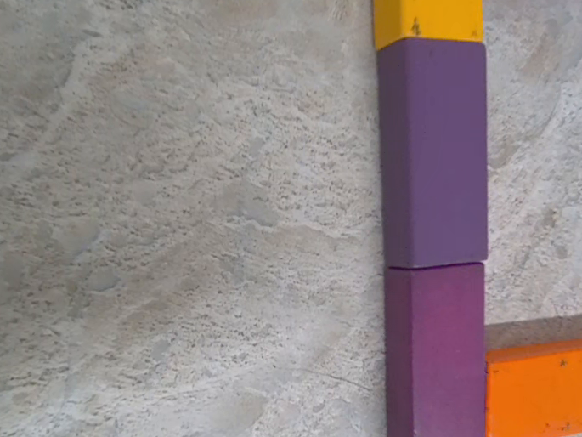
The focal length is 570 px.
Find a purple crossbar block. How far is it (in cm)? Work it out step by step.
Pixel: (434, 74)
Edge pixels: (381, 153), (486, 150)
Size in pixels = √((486 − 381)² + (153 − 150)²) = 105 px
Actual size ≈ 3.1 cm
Distance = focal length × actual size ÷ size in pixels = 570 × 3.1 ÷ 105 = 16.8 cm
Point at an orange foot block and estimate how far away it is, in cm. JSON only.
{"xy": [564, 389], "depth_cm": 19.2}
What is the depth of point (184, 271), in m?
0.15
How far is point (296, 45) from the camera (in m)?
0.16
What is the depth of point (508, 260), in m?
0.20
